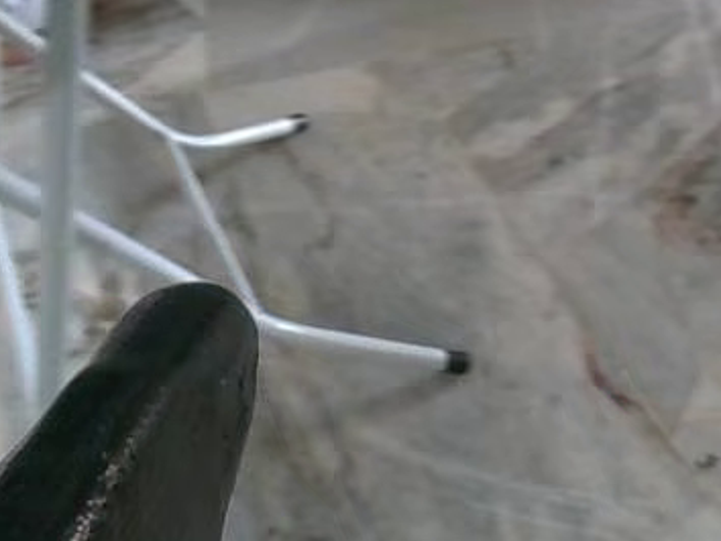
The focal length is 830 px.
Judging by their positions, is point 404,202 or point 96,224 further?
point 404,202

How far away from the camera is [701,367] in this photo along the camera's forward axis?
87.2cm

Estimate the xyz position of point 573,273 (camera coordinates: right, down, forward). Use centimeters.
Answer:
(25.6, 0.4, 97.7)

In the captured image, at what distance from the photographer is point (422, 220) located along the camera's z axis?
107.3cm

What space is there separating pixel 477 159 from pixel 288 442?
0.466 metres

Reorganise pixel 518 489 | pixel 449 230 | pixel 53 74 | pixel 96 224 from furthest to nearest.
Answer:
pixel 449 230
pixel 518 489
pixel 96 224
pixel 53 74

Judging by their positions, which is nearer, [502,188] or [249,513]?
[249,513]

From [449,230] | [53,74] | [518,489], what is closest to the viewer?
[53,74]

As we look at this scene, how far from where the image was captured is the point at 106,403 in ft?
0.239

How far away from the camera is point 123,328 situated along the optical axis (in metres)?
0.089

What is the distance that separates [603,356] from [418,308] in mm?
225

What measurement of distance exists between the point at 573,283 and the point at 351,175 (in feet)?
1.151

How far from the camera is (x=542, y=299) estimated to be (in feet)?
3.155

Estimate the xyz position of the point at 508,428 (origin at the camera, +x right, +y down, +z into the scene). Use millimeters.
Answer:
(158, 169, 873)

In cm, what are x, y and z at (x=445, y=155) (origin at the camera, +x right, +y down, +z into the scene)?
(11.7, -15.8, 114.2)

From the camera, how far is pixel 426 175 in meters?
1.123

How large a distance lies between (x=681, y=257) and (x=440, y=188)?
325 millimetres

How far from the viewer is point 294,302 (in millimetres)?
1025

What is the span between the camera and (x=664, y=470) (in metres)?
0.813

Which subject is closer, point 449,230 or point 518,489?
point 518,489

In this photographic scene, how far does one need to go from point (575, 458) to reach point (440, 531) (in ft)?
0.518

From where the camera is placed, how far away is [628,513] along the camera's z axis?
2.610 feet

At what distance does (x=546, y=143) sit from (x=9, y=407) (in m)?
0.747
